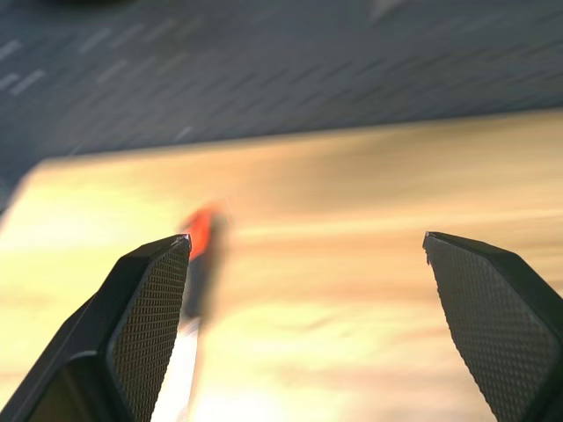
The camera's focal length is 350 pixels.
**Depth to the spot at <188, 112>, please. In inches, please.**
Estimated at 13.6 in.

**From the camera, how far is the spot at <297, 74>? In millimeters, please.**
That's 312 mm.

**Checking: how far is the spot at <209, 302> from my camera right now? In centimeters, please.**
Depth: 25.0 cm.

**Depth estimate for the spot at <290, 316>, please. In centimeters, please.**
The spot at <290, 316> sits about 23.6 cm away.

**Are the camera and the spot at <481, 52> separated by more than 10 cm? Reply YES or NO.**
YES

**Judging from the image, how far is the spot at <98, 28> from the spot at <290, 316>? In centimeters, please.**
26.9 cm or so.

